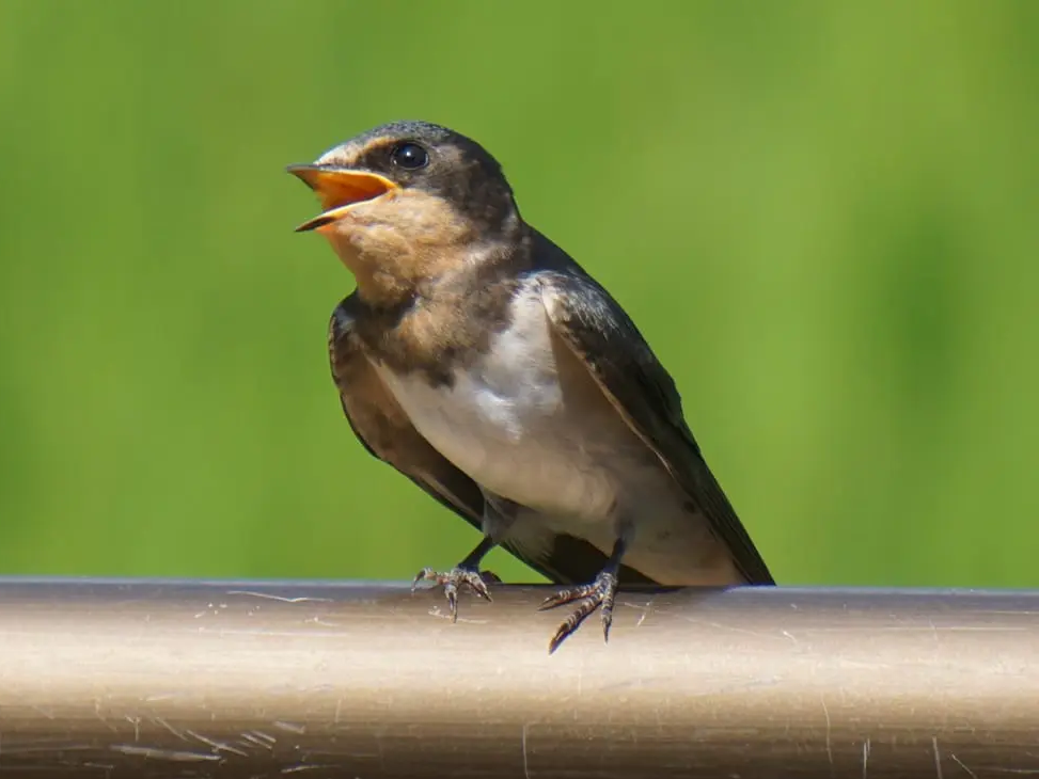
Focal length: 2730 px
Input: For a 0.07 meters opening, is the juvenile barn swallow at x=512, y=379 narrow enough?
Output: Yes
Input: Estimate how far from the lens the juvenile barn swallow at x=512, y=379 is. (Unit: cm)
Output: 39.0 centimeters
